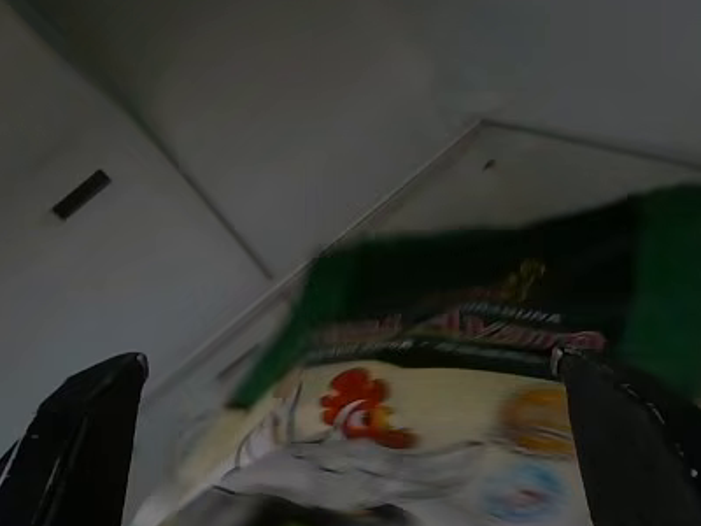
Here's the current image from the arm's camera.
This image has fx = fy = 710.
What's the depth to pixel (93, 454)? I need it in cm. Return JSON.
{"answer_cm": 8.2}
What's the depth to pixel (565, 370)? I need it in cm. Return JSON.
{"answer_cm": 10.6}
What's the depth to pixel (58, 525)? I need it in cm. Return JSON.
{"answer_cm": 7.1}
What's the depth to pixel (269, 244)? I need it in cm. Return JSON.
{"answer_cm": 35.6}
What's the depth to pixel (76, 227)? I need it in cm. Return JSON.
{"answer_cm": 32.0}
What's the depth to pixel (34, 423)? I need it in cm. Return JSON.
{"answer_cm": 8.1}
I'd like the distance from the camera to pixel (623, 388). I need it in cm. Return JSON.
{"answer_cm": 9.0}
I'd like to know the distance between pixel (58, 525) and pixel (269, 244). I need it in cm. Return JSON.
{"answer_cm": 28.7}
